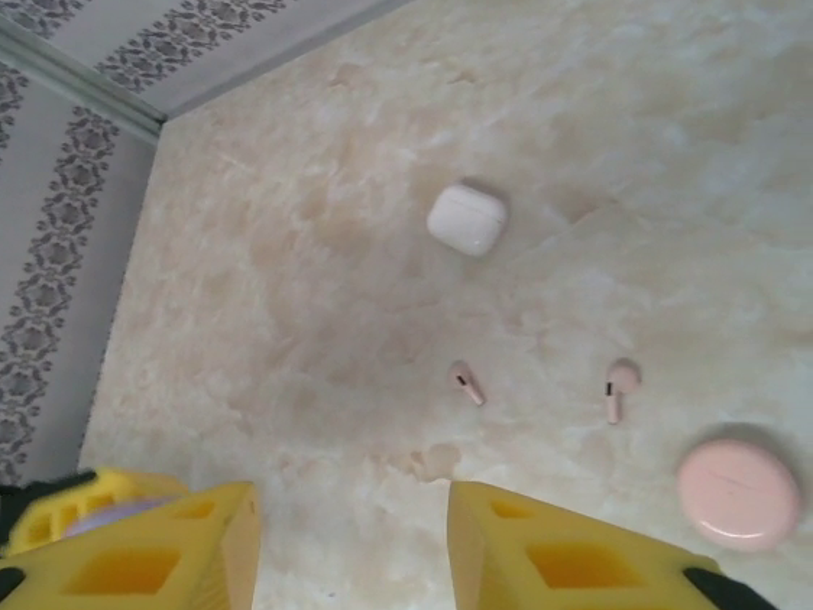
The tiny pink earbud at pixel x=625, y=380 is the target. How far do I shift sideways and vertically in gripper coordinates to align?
right: 155 mm, then down: 111 mm
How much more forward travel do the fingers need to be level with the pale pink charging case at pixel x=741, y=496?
123 mm
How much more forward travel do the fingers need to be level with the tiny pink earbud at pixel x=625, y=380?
197 mm
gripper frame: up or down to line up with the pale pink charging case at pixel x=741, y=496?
down
